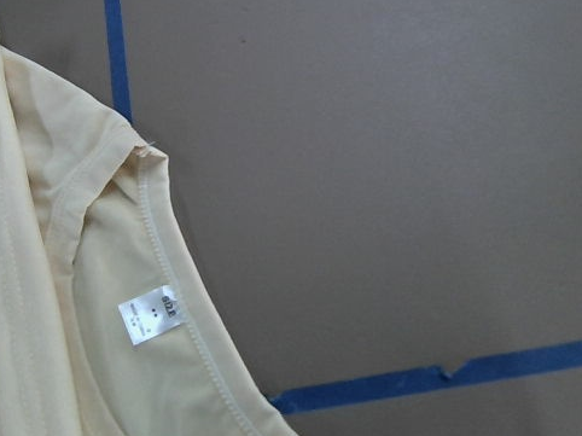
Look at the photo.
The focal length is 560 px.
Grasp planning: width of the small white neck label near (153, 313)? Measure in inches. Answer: About 1.1 inches.
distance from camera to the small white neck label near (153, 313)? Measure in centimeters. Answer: About 26.6 centimeters.
